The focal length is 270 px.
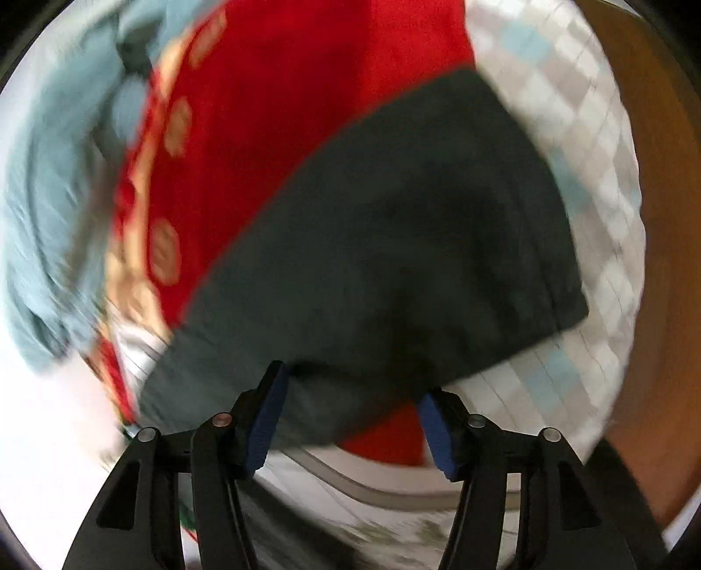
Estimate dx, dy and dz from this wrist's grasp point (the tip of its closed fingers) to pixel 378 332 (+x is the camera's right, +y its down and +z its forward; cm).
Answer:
(1.1, -2.2, -2.6)

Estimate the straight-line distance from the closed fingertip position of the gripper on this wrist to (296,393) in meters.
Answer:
0.030

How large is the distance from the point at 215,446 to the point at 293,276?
0.075 m

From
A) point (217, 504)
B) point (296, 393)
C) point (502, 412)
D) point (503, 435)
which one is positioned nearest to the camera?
point (217, 504)

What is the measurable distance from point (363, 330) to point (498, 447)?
6.6cm

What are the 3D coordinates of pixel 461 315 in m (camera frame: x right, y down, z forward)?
(0.040, 0.007, 0.088)

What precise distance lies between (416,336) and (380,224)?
4.4cm

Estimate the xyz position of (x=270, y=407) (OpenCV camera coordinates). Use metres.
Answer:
(-0.030, 0.044, 0.098)

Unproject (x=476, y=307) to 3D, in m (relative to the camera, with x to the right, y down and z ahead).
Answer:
(0.045, 0.004, 0.086)

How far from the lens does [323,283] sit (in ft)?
0.357

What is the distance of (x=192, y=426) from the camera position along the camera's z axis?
0.621ft

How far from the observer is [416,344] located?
9.9 cm

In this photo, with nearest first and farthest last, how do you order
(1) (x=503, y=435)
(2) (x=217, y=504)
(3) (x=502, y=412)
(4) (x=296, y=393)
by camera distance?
1. (2) (x=217, y=504)
2. (1) (x=503, y=435)
3. (3) (x=502, y=412)
4. (4) (x=296, y=393)

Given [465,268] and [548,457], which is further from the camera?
[465,268]

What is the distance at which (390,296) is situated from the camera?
0.098m

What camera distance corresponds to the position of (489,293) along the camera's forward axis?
0.083 m

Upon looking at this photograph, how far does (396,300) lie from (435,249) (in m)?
0.023

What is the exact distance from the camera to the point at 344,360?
112mm

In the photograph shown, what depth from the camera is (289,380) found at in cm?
12.9

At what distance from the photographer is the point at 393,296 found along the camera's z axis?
0.321ft

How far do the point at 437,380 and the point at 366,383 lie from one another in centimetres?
3.0

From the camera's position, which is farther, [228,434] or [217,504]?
[228,434]

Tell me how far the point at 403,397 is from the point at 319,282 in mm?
60

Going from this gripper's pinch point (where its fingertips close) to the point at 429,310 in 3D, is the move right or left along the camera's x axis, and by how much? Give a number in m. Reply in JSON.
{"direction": "right", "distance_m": 0.028}

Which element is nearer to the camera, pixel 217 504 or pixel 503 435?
pixel 217 504

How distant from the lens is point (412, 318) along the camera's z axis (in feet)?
0.320
